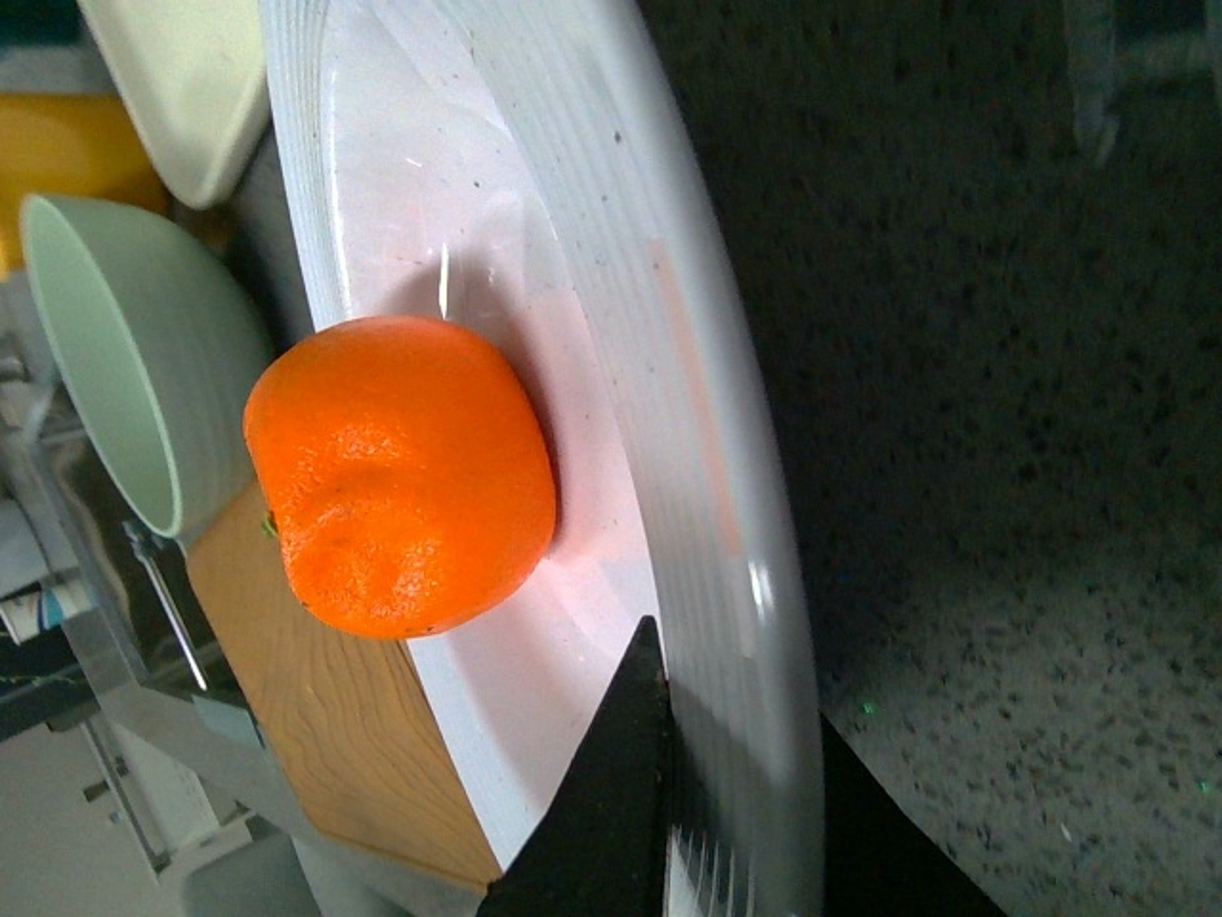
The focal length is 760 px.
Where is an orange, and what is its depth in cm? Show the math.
Position in the image: (396, 444)
Edge pixels: (359, 320), (451, 626)
Size in pixels = √((451 - 359)² + (626 - 320)²) = 320 px
Physical size ≈ 6.4 cm
Depth = focal length × physical size / size in pixels = 760 × 6.4 / 320 = 15.2 cm
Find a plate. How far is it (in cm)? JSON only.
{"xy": [489, 163], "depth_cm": 14.9}
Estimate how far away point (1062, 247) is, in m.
0.10
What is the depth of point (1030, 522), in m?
0.12
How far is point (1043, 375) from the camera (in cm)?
11.0
